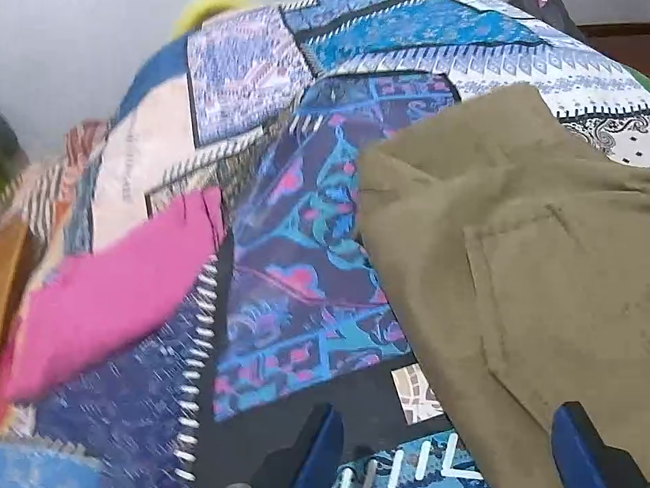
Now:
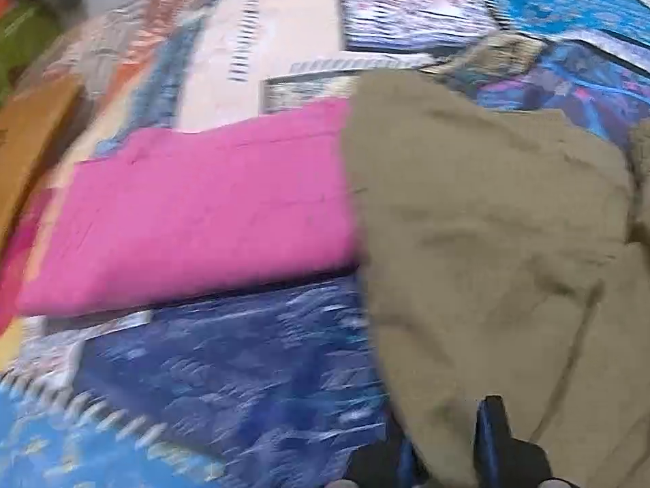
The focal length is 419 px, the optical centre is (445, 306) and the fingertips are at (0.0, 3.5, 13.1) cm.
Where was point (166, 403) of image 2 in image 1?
[84, 430]
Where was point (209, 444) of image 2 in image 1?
[104, 448]
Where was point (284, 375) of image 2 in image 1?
[137, 391]
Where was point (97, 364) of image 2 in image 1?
[45, 416]
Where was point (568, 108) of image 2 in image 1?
[320, 138]
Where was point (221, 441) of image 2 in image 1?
[109, 446]
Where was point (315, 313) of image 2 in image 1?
[155, 347]
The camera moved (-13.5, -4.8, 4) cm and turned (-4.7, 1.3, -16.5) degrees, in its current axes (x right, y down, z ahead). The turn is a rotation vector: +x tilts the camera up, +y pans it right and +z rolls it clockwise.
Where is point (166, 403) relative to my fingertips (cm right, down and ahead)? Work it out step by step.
In image 1: (84, 430)
Lens distortion: too large to triangulate
Depth ≈ 14.9 cm
Right of the camera ≈ -12.1 cm
Down from the camera ≈ 4.2 cm
Offset = (right, down, depth) − fingertips = (-12.1, 4.2, 14.9) − (0.0, 3.5, 13.1) = (-12.1, 0.7, 1.8) cm
Between the fingers? no
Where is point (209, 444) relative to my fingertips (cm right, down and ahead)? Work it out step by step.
In image 1: (104, 448)
Lens distortion: too large to triangulate
Depth ≈ 14.4 cm
Right of the camera ≈ -9.6 cm
Down from the camera ≈ 5.6 cm
Offset = (right, down, depth) − fingertips = (-9.6, 5.6, 14.4) − (0.0, 3.5, 13.1) = (-9.6, 2.1, 1.3) cm
Between the fingers? no
